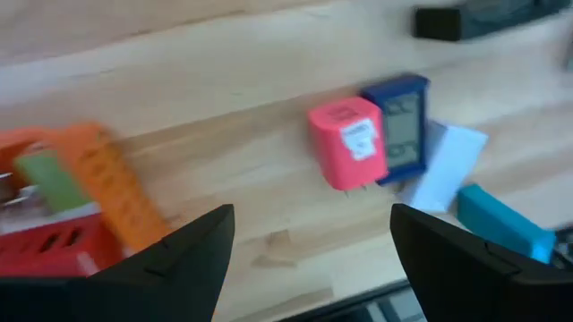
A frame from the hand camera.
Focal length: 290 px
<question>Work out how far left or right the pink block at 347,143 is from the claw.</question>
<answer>Right 18 mm</answer>
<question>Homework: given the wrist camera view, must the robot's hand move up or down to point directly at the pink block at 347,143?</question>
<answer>Up</answer>
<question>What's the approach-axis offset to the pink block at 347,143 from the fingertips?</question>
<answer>40 mm</answer>
